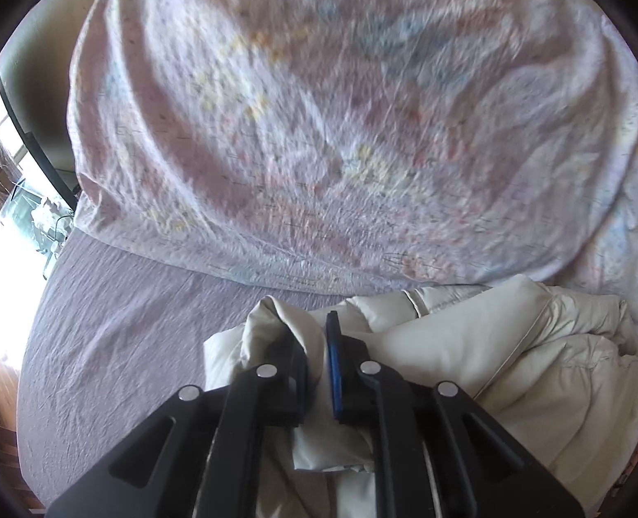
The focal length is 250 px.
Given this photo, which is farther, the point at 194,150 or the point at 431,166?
the point at 194,150

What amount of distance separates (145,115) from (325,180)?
13.8 cm

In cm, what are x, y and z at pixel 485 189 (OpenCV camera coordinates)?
(9.0, -3.8, 11.1)

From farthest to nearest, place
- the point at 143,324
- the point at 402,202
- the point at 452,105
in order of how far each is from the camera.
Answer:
the point at 143,324, the point at 402,202, the point at 452,105

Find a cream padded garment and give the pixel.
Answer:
(501, 361)

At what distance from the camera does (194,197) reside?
162mm

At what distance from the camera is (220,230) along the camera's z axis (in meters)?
0.183

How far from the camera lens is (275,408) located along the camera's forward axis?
6.2 centimetres

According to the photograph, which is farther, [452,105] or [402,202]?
[402,202]

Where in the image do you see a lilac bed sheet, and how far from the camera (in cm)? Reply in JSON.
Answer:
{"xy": [119, 320], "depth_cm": 17.0}

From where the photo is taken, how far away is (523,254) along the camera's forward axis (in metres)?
0.129

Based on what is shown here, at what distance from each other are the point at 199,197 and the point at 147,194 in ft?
0.228

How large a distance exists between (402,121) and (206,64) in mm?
110

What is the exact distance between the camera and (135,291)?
18.6 centimetres

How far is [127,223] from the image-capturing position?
20.6 cm

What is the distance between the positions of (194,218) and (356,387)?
0.575 ft

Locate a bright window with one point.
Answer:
[3,121]

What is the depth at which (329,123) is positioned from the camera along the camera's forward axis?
108mm

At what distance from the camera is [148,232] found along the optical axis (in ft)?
0.666

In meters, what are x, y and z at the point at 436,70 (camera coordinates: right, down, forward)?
(0.057, -0.091, 0.087)

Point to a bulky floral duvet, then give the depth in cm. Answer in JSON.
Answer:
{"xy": [316, 135], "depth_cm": 11.6}
